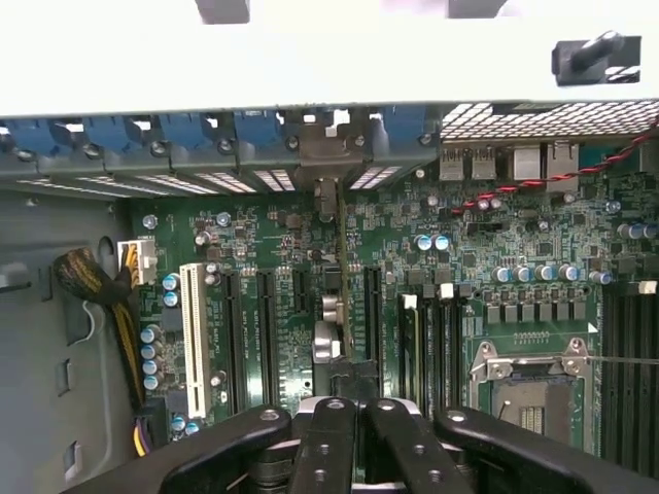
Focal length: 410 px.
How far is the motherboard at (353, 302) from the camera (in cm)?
24.4
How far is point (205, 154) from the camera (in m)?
0.123
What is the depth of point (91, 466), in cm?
19.2
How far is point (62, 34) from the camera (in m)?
0.079
